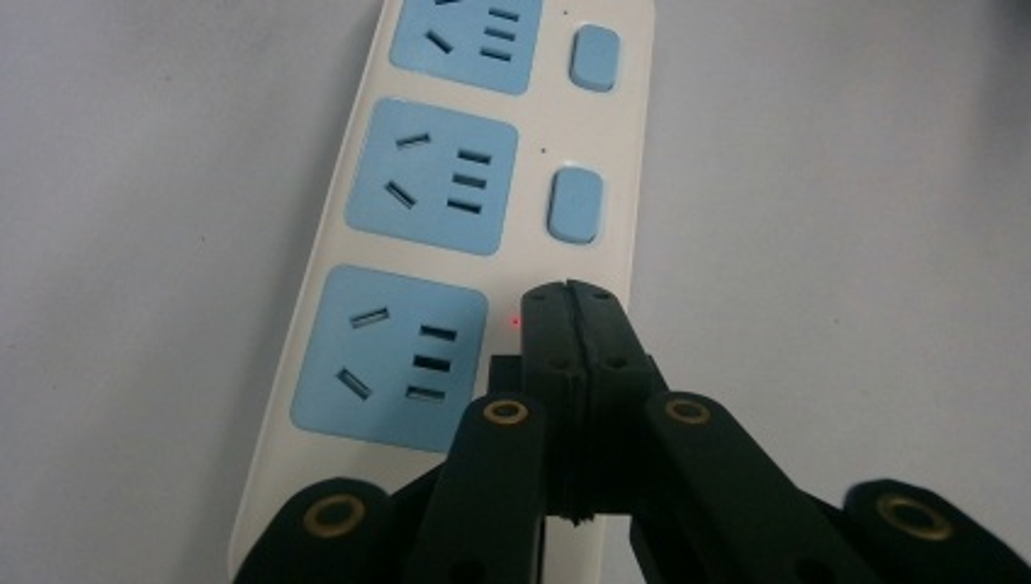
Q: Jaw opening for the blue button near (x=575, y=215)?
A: Approx. 0.011 meters
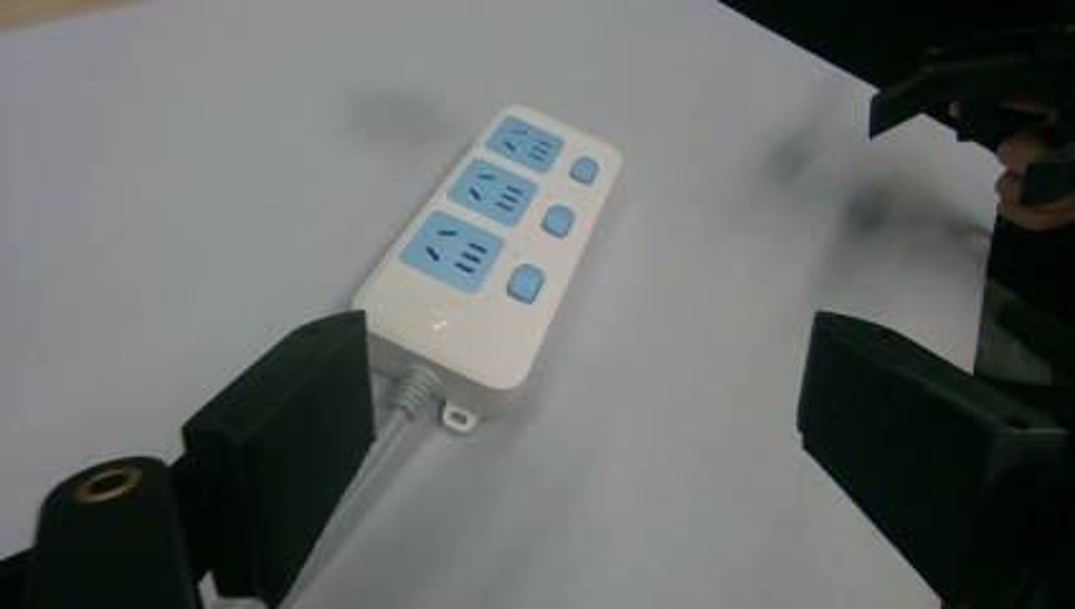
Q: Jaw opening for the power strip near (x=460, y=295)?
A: Approx. 0.074 meters
